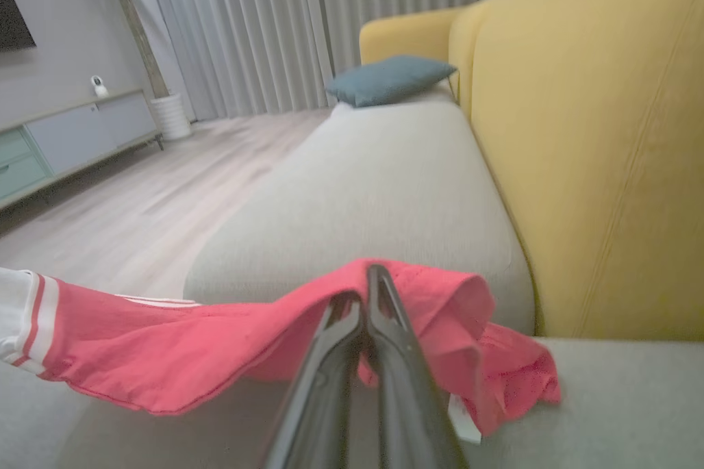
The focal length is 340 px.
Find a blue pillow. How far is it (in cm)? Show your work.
Pixel: (380, 83)
Opposite edges: (336, 96), (447, 63)
Span in the image = sqrt((447 - 336)^2 + (96 - 63)^2) = 116 px
Actual span ≈ 50.8 cm
Depth = focal length * actual span / span in the image = 340 * 50.8 / 116 = 148.9 cm
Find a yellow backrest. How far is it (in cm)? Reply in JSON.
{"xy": [633, 107], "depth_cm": 29.3}
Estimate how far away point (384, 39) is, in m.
2.369
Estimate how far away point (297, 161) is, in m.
0.904
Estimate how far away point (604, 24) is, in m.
0.332
